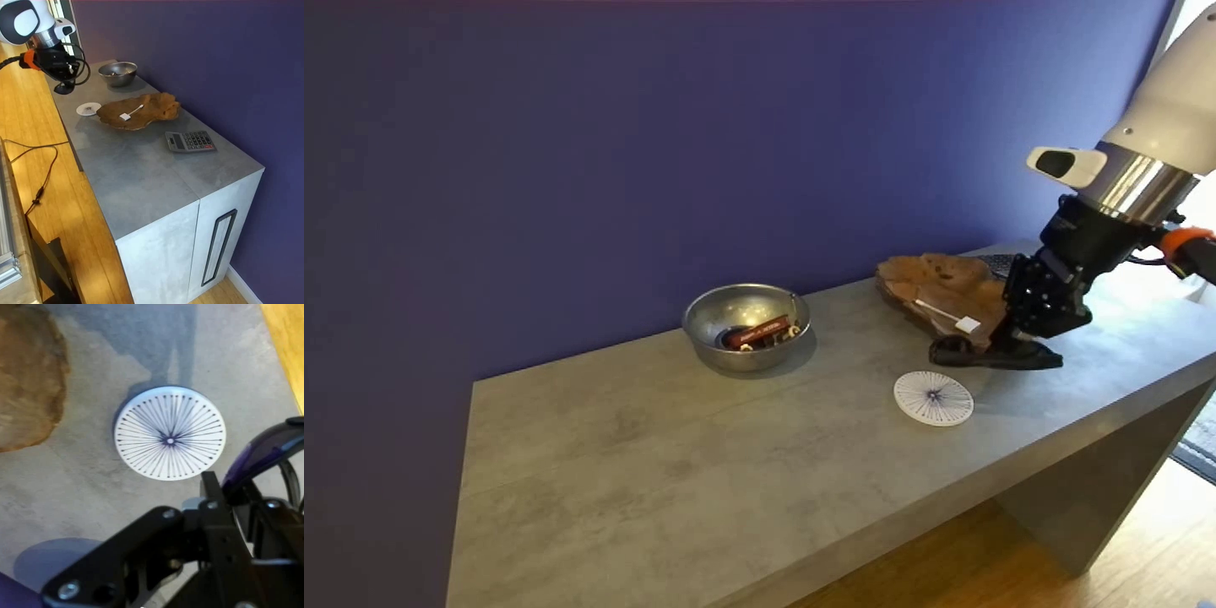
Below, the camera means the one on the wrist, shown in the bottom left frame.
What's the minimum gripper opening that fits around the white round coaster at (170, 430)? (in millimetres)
Width-wise, the white round coaster at (170, 430) comes in at 103 mm.
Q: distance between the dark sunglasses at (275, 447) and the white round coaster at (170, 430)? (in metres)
A string stretched from the dark sunglasses at (275, 447) to the white round coaster at (170, 430) would measure 0.158 m.
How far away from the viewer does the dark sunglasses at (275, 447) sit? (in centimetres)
Along the camera's viewing axis, the dark sunglasses at (275, 447) is 13.1 cm out.
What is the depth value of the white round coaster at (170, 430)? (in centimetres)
The camera sees the white round coaster at (170, 430) at a depth of 28.1 cm.
